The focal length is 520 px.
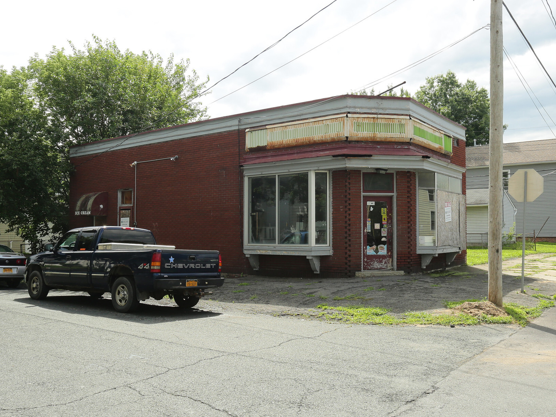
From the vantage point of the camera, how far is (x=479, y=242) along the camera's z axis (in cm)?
3522

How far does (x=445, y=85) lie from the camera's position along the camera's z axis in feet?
177

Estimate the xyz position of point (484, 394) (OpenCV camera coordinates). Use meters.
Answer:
(2.12, 1.90, 5.38)

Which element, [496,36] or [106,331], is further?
[496,36]

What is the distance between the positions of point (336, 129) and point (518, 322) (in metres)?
7.63

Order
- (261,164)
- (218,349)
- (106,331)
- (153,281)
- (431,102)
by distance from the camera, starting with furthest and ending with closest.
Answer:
1. (431,102)
2. (261,164)
3. (153,281)
4. (106,331)
5. (218,349)

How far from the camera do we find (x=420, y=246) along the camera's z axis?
16283 millimetres

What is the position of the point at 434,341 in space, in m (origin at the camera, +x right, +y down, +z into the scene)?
(2.40, 2.03, 8.01)

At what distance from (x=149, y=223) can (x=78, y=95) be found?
11221 mm

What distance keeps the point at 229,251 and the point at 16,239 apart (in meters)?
21.9

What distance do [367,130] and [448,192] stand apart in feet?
14.5

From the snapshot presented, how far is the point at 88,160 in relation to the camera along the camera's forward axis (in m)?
23.8

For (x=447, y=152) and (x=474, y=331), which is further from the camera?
(x=447, y=152)

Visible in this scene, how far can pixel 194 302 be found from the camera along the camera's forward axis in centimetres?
1150

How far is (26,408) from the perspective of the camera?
483cm

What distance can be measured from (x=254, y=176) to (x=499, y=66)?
8676mm

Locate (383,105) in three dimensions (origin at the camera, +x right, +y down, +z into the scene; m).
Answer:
(3.19, -3.13, 15.60)

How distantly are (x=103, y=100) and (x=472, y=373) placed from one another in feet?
83.5

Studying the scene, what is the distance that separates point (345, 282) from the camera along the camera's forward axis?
1433cm

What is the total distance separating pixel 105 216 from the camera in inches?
898

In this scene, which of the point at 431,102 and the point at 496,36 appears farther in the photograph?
the point at 431,102

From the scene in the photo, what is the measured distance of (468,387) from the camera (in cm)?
564

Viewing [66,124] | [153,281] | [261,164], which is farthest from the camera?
[66,124]
